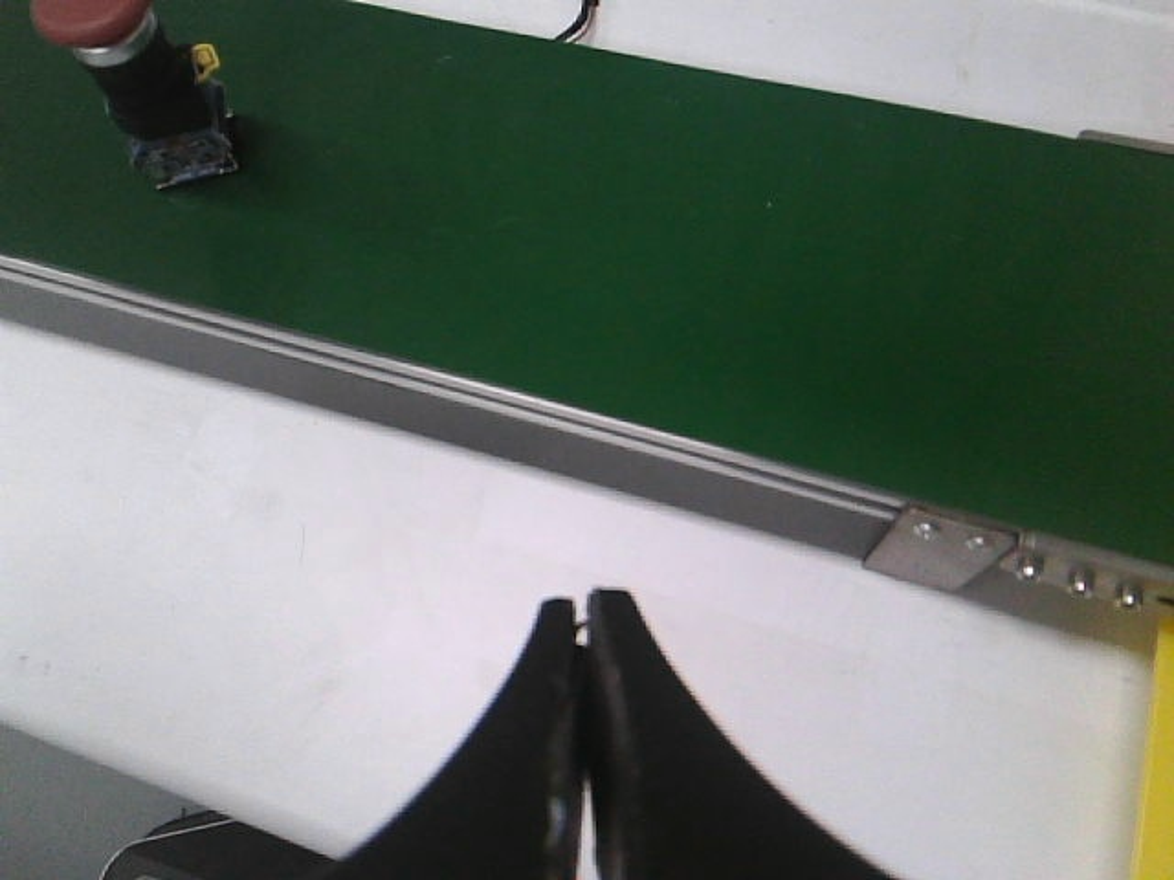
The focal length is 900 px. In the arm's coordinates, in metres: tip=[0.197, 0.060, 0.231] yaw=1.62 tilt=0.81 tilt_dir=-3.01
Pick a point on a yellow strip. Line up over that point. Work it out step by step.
Yellow strip: at (1156, 820)
Where the gripper would land: (647, 766)
Error right in the image ≈ 0.150 m
Error up in the image ≈ -0.014 m
Image right, in the arm's axes = (cos(yaw), sin(yaw)) = (cos(1.62), sin(1.62)) = (-0.049, 0.999)
Image up, in the arm's axes = (-sin(yaw), cos(yaw)) = (-0.999, -0.049)
Move = error right × image right + error up × image up = 0.150 × (-0.049, 0.999) + (-0.014) × (-0.999, -0.049) = (0.007, 0.151) m
Target = tip + move = (0.197, 0.060) + (0.007, 0.151) = (0.204, 0.211) m
Length of the move = √(0.007² + 0.151²) = 0.151 m
Already lined up (within 0.02 m)? 0.151 ≥ 0.02, so no
